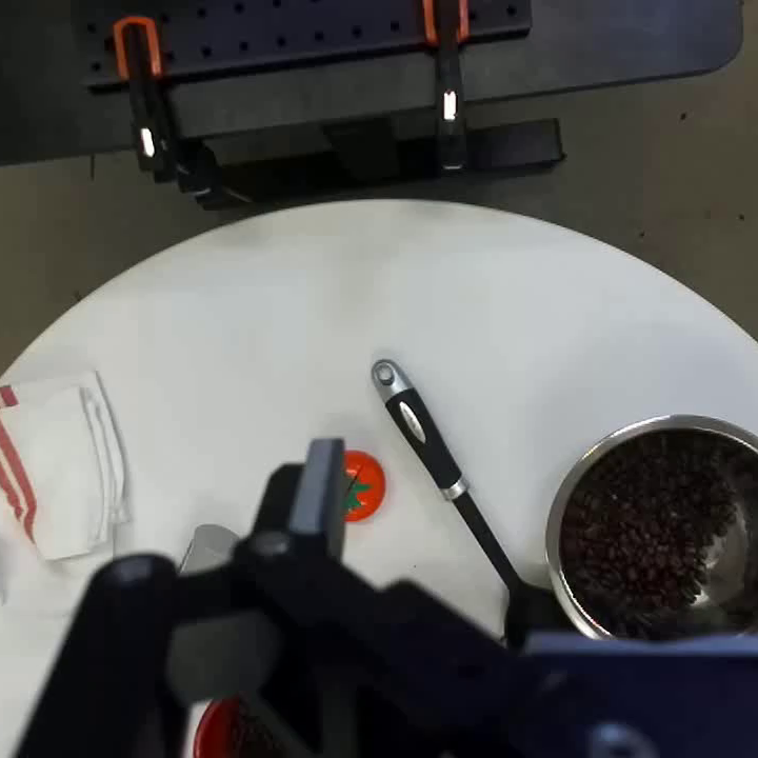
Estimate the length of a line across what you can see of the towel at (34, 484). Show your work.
Actual size ≈ 20.0 cm
Endpoints: (19, 383), (55, 613)
Size in the image = √((55 − 19)² + (613 − 383)²) = 233 px
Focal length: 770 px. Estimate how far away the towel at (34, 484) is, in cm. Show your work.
Distance from the camera = focal length × actual size ÷ size in the image = 770 × 20.0 ÷ 233 = 66.1 cm
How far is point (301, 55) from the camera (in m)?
0.514
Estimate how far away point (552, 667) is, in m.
0.088
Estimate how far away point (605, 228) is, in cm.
132.8
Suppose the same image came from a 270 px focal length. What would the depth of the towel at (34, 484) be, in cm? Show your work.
Distance from the camera = focal length × actual size ÷ size in the image = 270 × 20.0 ÷ 233 = 23.2 cm
